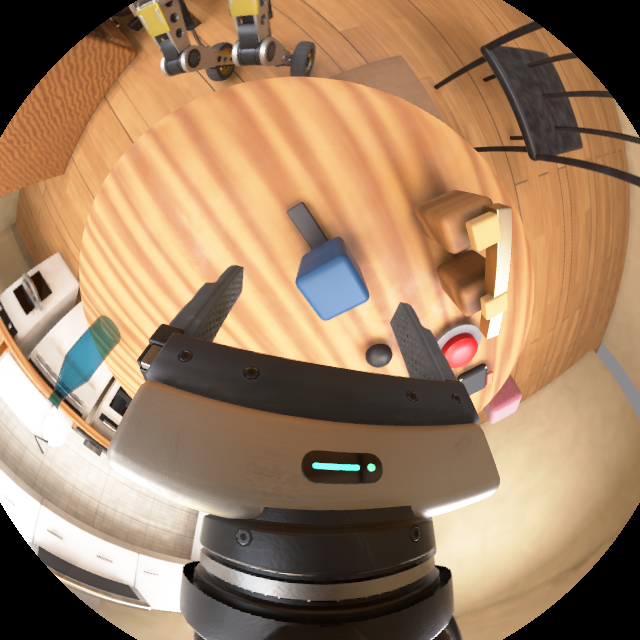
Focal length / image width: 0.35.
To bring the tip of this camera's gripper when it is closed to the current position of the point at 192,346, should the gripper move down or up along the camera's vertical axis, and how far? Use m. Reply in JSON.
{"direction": "down", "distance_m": 0.025}

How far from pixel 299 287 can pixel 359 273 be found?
63mm

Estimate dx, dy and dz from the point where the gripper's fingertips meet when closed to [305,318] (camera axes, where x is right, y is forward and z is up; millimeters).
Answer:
(-24, 193, -14)

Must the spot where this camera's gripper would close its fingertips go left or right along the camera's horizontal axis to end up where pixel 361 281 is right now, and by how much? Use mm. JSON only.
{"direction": "right", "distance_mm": 39}

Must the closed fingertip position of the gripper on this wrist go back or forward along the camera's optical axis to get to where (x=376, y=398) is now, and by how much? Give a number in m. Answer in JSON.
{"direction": "back", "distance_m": 0.090}

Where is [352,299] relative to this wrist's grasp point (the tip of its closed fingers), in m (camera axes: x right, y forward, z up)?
(0.031, 0.068, 0.004)

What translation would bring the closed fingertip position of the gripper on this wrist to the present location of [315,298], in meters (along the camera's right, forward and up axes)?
(-0.006, 0.068, 0.005)

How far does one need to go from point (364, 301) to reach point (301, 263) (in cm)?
8.2

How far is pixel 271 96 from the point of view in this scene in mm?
160

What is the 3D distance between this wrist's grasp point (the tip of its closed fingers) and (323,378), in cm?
9.5

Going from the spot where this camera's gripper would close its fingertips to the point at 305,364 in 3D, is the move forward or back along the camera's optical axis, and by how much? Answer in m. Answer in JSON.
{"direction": "back", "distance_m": 0.085}

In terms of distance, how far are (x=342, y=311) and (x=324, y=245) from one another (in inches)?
3.23

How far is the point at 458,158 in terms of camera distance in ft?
0.63

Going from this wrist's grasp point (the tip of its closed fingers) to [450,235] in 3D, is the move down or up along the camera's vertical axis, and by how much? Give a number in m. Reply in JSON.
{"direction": "up", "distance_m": 0.064}

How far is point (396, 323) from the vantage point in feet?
0.50

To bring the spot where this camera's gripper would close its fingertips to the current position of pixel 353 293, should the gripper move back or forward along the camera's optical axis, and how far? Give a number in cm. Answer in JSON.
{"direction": "forward", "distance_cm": 6.4}

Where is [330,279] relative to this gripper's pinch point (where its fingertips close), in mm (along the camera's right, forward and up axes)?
(9, 56, 22)

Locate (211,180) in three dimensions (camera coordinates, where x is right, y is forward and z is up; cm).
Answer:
(-13.9, 22.1, 17.8)

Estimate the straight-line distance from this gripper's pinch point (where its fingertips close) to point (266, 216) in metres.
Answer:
0.17

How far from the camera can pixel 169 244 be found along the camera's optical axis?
26.9 centimetres
